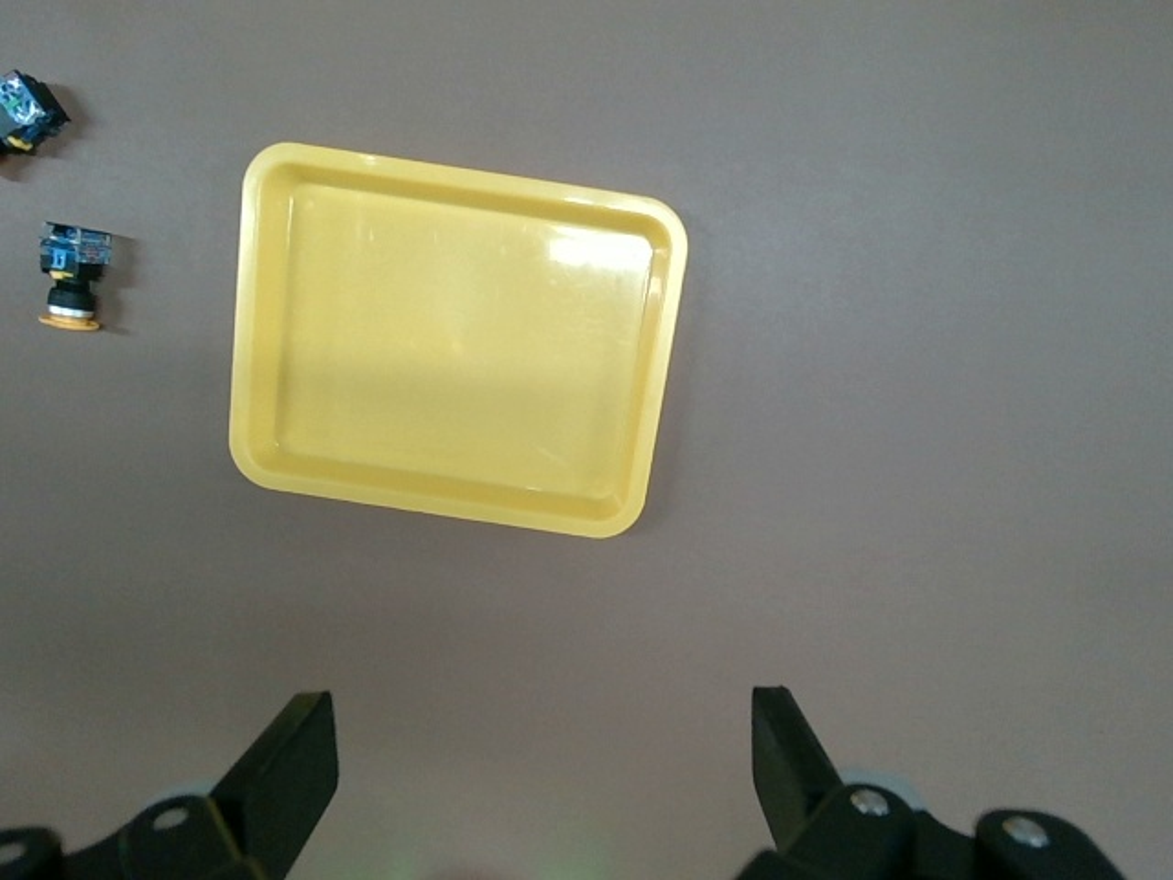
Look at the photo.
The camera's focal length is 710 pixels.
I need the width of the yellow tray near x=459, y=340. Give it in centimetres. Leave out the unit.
33.4
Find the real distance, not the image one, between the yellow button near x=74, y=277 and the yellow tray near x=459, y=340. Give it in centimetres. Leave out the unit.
29.2
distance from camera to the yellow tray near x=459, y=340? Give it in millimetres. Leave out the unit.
565
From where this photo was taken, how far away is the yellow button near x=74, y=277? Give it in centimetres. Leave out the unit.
53.2
